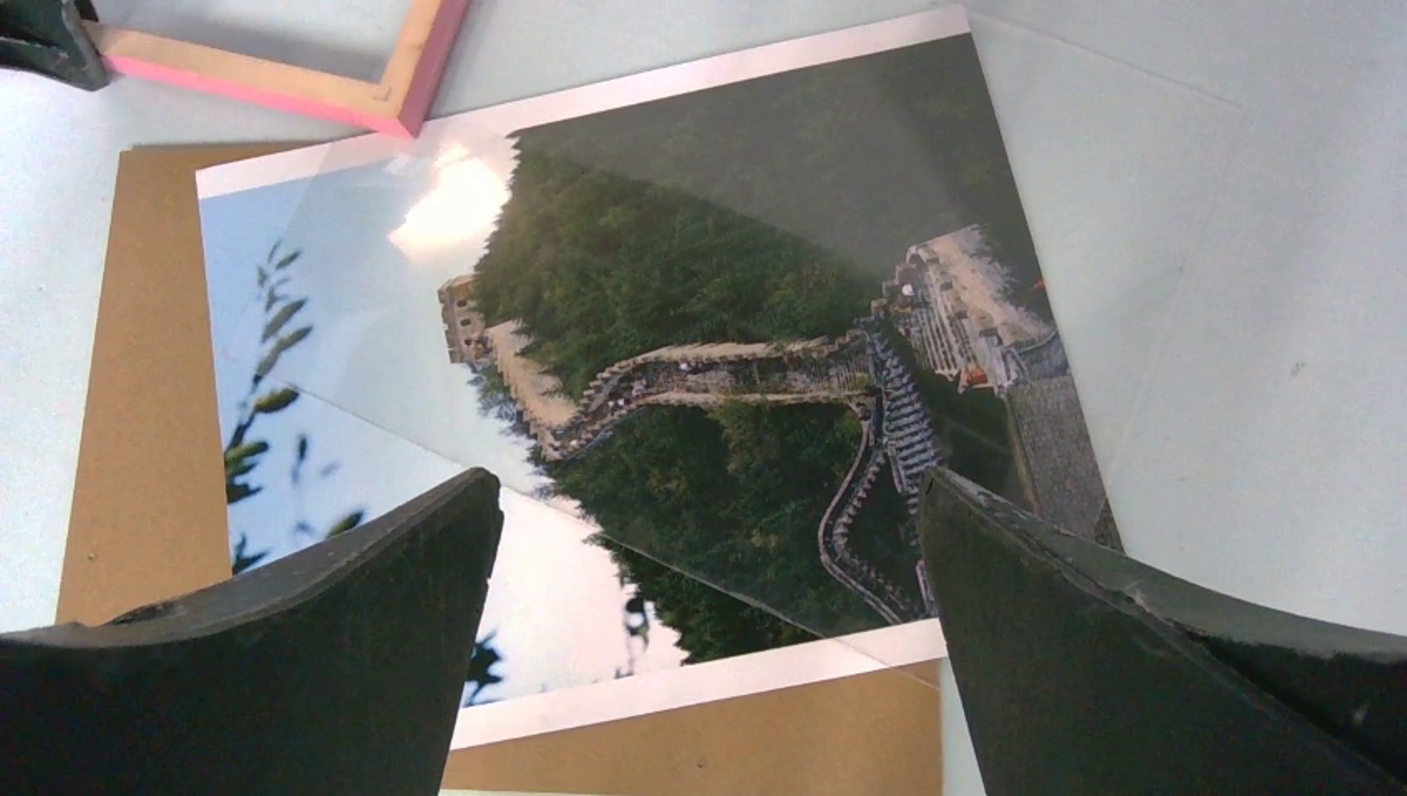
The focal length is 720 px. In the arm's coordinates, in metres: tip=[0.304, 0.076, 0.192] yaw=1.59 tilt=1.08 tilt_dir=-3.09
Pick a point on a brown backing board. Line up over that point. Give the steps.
Brown backing board: pixel (837, 737)
Going straight down, the gripper lands at: (731, 514)
Error right in the image ≈ 0.045 m
Error up in the image ≈ -0.094 m
Image right, in the arm's axes = (cos(yaw), sin(yaw)) = (cos(1.59), sin(1.59)) = (-0.019, 1.000)
Image up, in the arm's axes = (-sin(yaw), cos(yaw)) = (-1.000, -0.019)
Move = error right · image right + error up · image up = 0.045 · (-0.019, 1.000) + (-0.094) · (-1.000, -0.019) = (0.093, 0.047) m
New position = tip + move = (0.304, 0.076) + (0.093, 0.047) = (0.397, 0.123) m
Distance to move = √(0.093² + 0.047²) = 0.104 m
Already lined up (within 0.02 m)? 0.104 ≥ 0.02, so no
